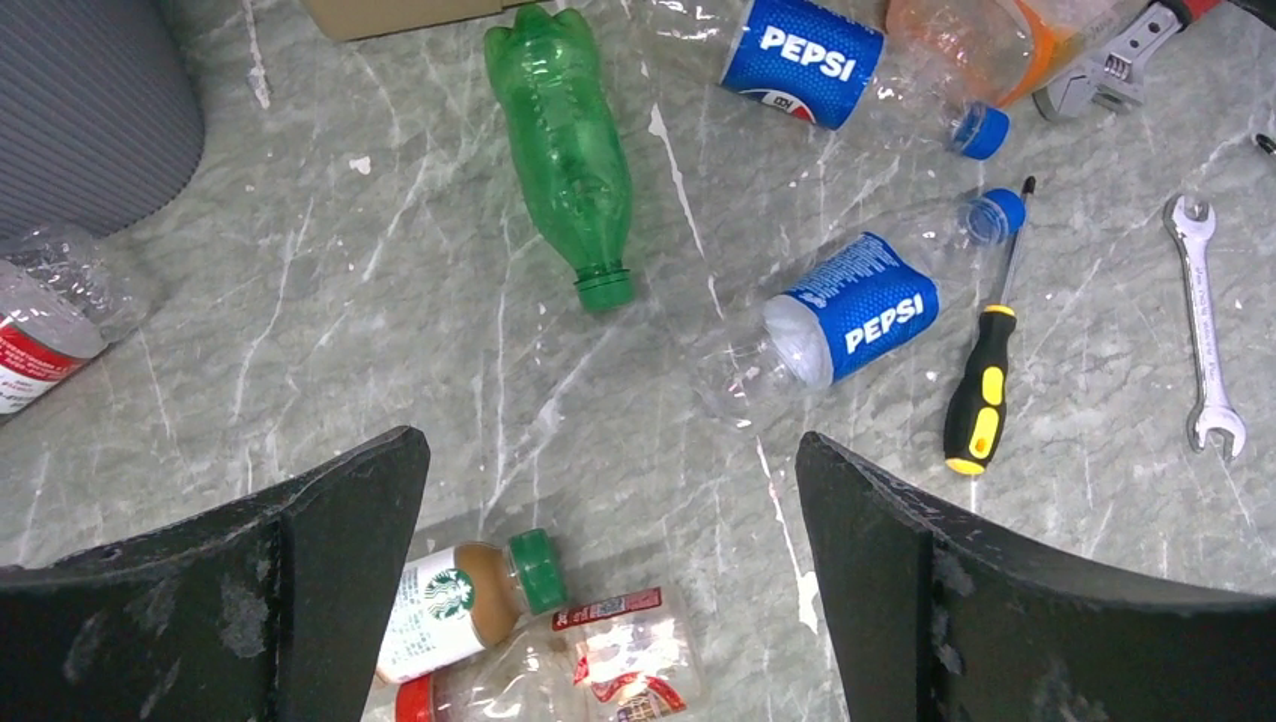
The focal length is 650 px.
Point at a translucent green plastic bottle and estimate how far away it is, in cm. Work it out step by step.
Location: (542, 51)
Edge pixels: (516, 171), (618, 144)
Size in the image = sqrt((618 - 516)^2 + (171 - 144)^2) = 106 px
True size ≈ 5.6 cm
Depth = focal length * true size / size in the image = 650 * 5.6 / 106 = 34.3 cm
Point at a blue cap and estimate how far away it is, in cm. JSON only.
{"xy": [981, 134], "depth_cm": 38.4}
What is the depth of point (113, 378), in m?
0.35
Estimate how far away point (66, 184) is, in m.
0.31
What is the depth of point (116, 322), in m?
0.32
